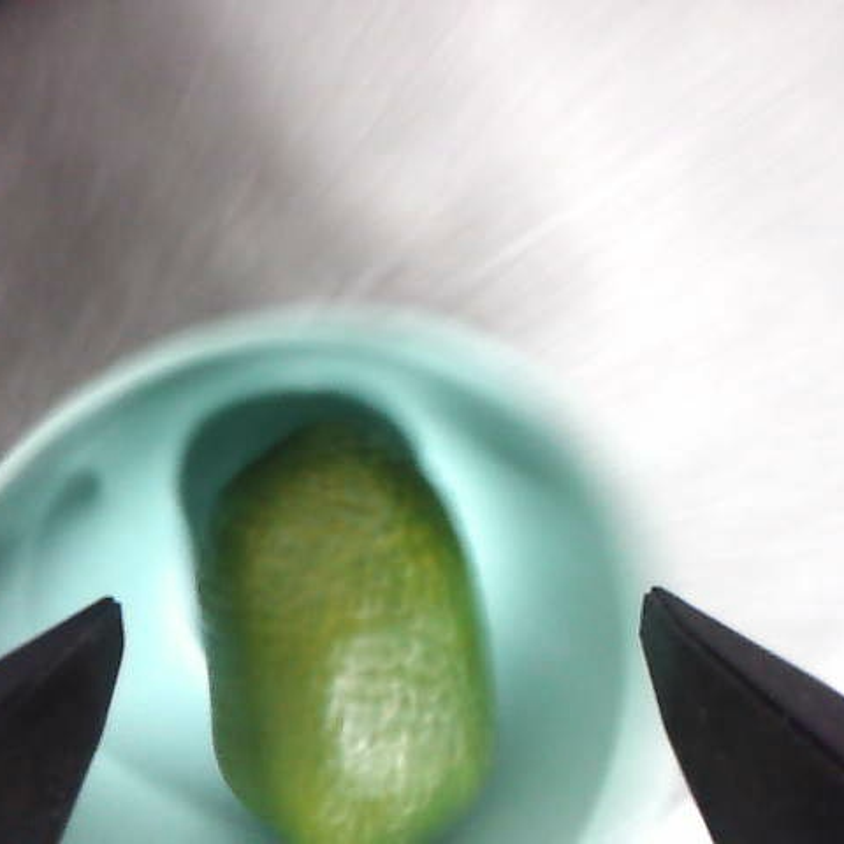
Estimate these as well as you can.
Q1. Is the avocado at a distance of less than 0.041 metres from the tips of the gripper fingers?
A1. yes

